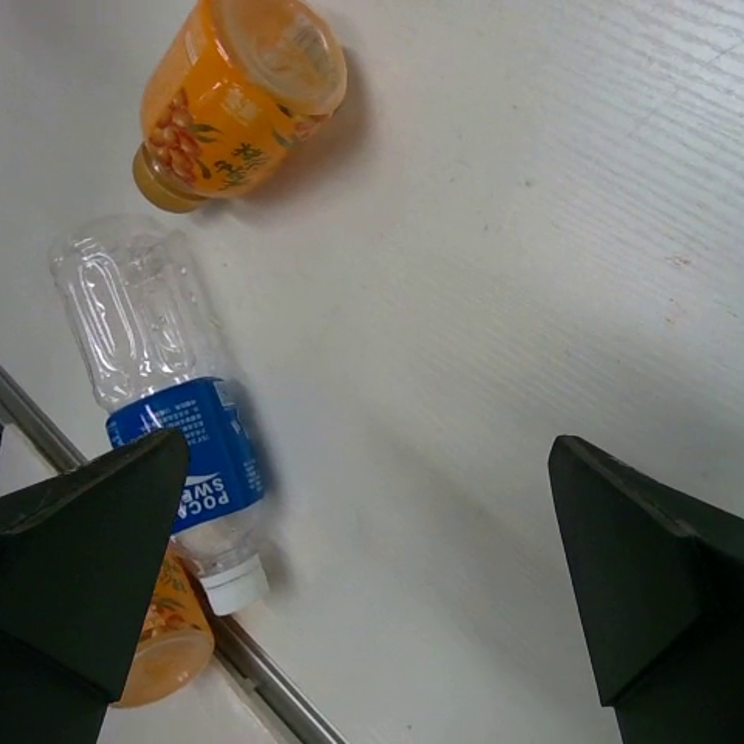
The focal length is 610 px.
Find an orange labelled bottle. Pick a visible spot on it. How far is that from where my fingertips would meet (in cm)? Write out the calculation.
Where the fingertips would meet: at (366, 448), depth ~ 14.9 cm
Orange labelled bottle: at (248, 78), depth ~ 22.1 cm
Ahead = object depth - fingertip depth = 22.1 - 14.9 = 7.2 cm
Right of the fingertips ~ -4.6 cm
Down from the fingertips ~ -12.7 cm
Distance = sqrt(ahead**2 + right**2 + down**2) = sqrt(7.2**2 + (-4.6)**2 + (-12.7)**2) = 15.3 cm
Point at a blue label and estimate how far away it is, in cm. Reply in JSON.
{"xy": [197, 406], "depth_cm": 30.1}
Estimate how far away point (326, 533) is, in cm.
32.3
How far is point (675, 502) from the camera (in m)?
0.098
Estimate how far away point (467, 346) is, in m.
0.264
